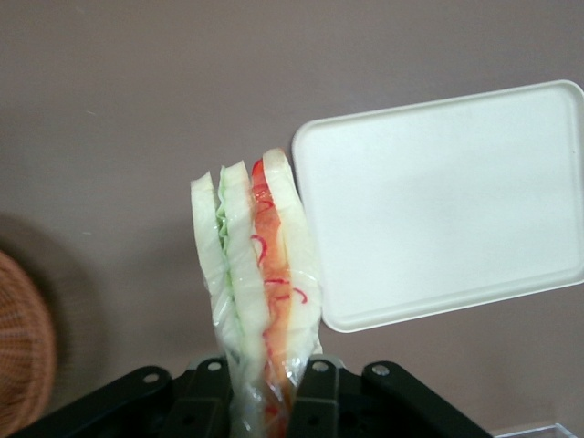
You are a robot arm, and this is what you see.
<question>how far is the point at (136, 126) from the point at (331, 16) in real life</question>
<answer>Somewhere around 26.6 centimeters.</answer>
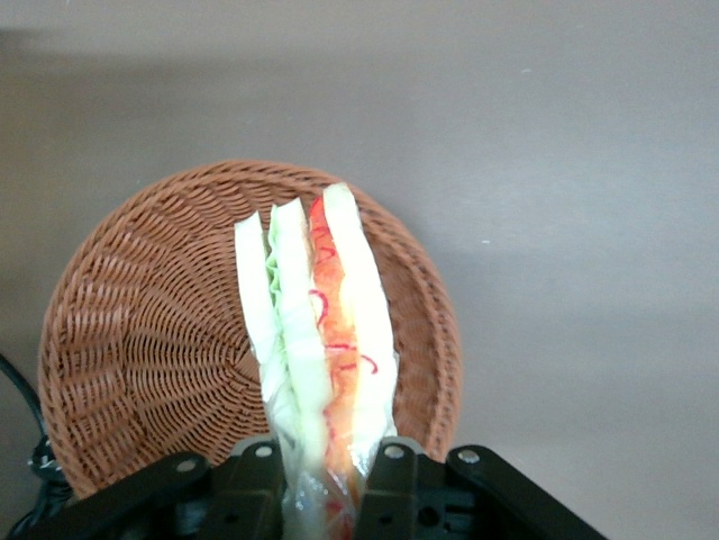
<question>how far is the point at (604, 172) from the point at (508, 323) in real life</question>
<answer>Somewhere around 14.5 centimeters.</answer>
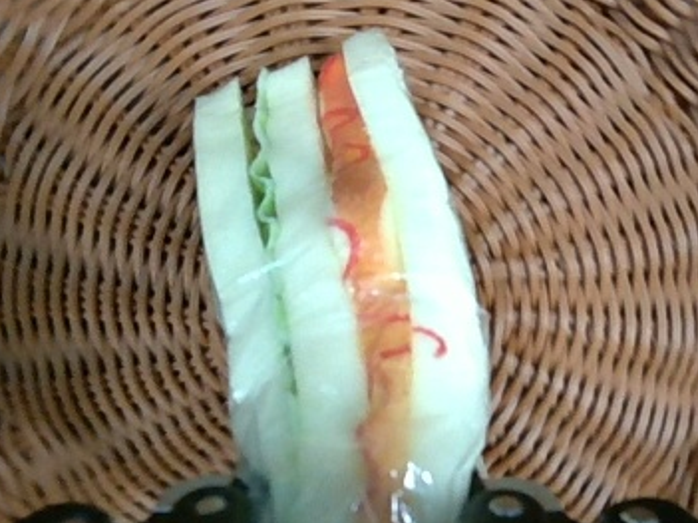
<question>how far is the point at (211, 64) from the point at (317, 436) in real life</question>
<answer>Somewhere around 12.1 centimeters.</answer>
